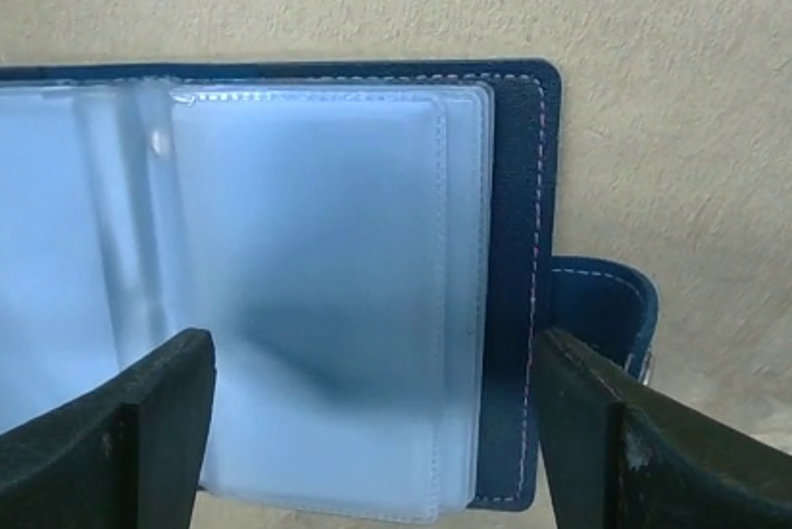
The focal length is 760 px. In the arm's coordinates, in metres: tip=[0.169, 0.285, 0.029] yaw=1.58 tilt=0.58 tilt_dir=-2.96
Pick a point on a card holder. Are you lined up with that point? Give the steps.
Card holder: at (316, 212)
Where the gripper would land: (378, 323)
Offset right in the picture ≈ -0.013 m
Offset up in the picture ≈ 0.024 m
Picture right, in the arm's axes = (cos(yaw), sin(yaw)) = (cos(1.58), sin(1.58)) = (-0.009, 1.000)
Picture up, in the arm's axes = (-sin(yaw), cos(yaw)) = (-1.000, -0.009)
Move = offset right · picture right + offset up · picture up = -0.013 · (-0.009, 1.000) + 0.024 · (-1.000, -0.009) = (-0.024, -0.013) m
Goal = tip + move = (0.169, 0.285) + (-0.024, -0.013) = (0.145, 0.272) m
Length of the move = √((-0.024)² + (-0.013)²) = 0.027 m
Lined up (within 0.02 m)? 0.027 ≥ 0.02, so no
